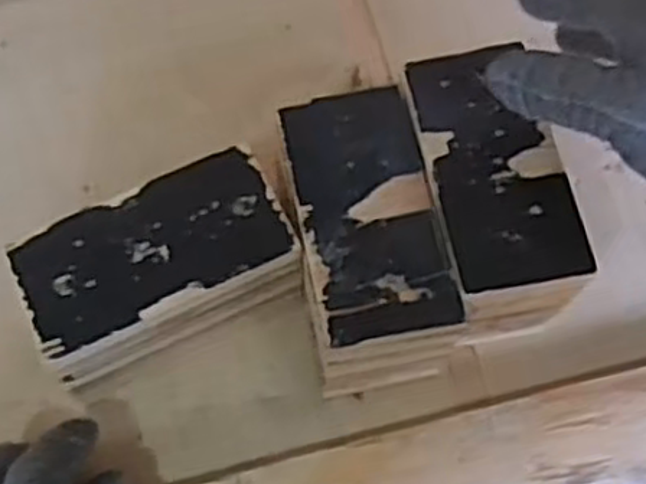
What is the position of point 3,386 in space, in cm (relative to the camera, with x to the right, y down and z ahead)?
(-16.0, 7.1, 47.9)

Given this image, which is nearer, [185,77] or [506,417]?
[506,417]

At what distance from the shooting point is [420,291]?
0.41m

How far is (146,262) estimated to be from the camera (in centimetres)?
40.8

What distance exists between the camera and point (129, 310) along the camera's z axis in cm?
40.3

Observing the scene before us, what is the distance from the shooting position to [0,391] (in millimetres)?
478

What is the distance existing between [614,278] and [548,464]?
10.7 centimetres

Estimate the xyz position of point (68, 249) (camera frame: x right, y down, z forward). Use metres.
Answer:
(-0.111, 0.003, 0.411)

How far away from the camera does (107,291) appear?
0.41m

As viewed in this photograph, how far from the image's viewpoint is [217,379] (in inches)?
19.02

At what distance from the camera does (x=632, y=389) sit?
474 mm

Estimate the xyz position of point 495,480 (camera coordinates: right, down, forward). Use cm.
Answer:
(7.9, 10.9, 45.7)

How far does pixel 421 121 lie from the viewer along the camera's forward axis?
434mm

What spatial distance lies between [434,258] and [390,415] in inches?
4.08

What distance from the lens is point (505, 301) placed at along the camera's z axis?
426mm

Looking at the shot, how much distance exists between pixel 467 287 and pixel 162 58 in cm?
24.0

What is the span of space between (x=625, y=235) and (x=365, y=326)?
18.5cm

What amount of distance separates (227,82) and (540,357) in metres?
0.23
